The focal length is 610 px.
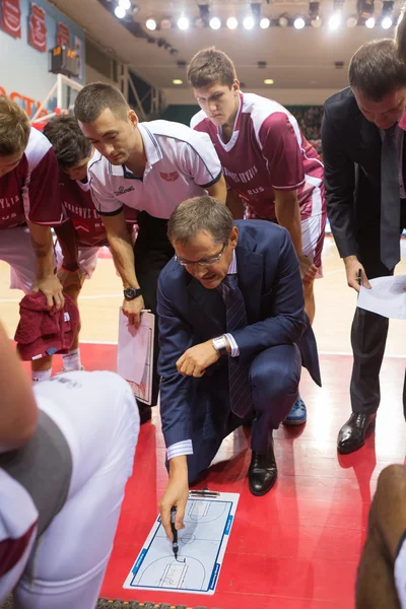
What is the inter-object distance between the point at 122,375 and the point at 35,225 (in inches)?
32.1

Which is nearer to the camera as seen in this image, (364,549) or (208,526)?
(364,549)

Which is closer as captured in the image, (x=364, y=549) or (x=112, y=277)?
(x=364, y=549)

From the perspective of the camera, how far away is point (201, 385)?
2.31m

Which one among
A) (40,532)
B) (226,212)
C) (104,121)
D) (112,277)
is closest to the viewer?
(40,532)

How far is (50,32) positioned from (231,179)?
1008 centimetres

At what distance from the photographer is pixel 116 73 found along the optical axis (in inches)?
622

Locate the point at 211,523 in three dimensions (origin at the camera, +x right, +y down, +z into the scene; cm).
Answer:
(3, 72, 200)

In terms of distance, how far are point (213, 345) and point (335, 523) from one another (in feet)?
2.33

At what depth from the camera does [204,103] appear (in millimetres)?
2881

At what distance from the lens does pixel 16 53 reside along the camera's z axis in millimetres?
10398

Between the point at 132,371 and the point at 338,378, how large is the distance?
130 cm

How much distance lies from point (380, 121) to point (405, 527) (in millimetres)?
1536

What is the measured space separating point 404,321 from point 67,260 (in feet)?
9.09

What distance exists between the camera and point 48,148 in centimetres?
273

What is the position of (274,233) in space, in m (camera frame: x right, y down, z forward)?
(0.26, -0.25, 2.16)

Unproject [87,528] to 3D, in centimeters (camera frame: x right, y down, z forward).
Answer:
(-19, 37, 99)

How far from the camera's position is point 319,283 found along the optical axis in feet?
22.7

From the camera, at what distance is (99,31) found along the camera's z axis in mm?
13336

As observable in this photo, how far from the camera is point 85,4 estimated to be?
457 inches

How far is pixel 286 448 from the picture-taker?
2.58 m

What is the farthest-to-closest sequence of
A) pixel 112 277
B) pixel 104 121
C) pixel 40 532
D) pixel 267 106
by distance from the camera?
pixel 112 277, pixel 267 106, pixel 104 121, pixel 40 532

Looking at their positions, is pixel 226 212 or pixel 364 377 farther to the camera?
pixel 364 377
